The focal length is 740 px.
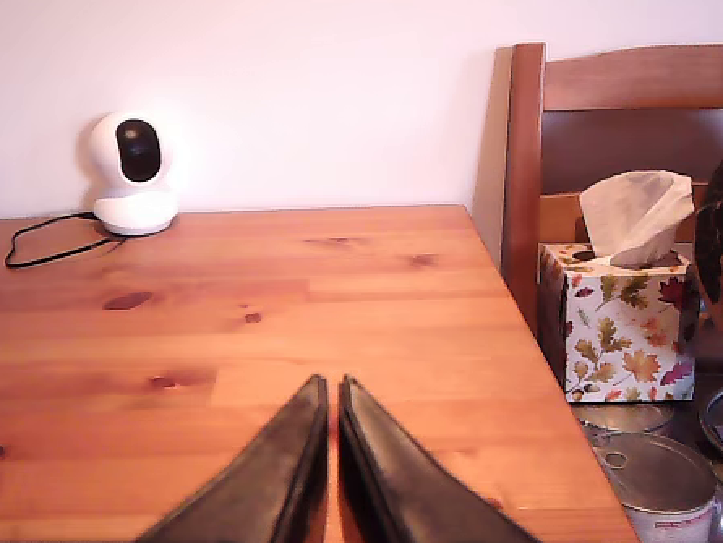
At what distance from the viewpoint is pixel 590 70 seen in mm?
755

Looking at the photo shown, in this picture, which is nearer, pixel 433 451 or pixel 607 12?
pixel 433 451

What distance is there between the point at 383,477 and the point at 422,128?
715 millimetres

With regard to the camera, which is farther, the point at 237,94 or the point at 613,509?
the point at 237,94

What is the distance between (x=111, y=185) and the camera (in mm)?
763

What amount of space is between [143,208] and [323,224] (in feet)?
0.64

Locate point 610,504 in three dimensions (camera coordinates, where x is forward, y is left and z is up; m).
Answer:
(0.399, -0.129, -0.121)

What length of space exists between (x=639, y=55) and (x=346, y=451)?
74.3 cm

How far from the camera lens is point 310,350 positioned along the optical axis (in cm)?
54.7

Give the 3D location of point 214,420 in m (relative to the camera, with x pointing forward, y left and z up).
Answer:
(0.463, 0.092, -0.094)

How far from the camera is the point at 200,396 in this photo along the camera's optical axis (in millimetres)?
489

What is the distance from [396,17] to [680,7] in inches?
11.21

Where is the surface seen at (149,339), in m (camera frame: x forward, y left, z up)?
(0.559, 0.162, -0.052)

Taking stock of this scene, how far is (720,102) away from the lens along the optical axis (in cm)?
76.9

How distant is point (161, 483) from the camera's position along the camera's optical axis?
407 millimetres

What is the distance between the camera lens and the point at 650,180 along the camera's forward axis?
2.099 ft

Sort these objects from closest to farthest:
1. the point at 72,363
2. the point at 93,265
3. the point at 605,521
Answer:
1. the point at 605,521
2. the point at 72,363
3. the point at 93,265

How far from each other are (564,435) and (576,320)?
0.709 ft

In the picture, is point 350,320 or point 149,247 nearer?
point 350,320

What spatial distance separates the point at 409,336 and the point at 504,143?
0.32m

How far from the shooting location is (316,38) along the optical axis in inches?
28.92

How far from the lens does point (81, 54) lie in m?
0.72

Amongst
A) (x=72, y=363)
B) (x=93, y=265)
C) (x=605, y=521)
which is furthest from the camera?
(x=93, y=265)
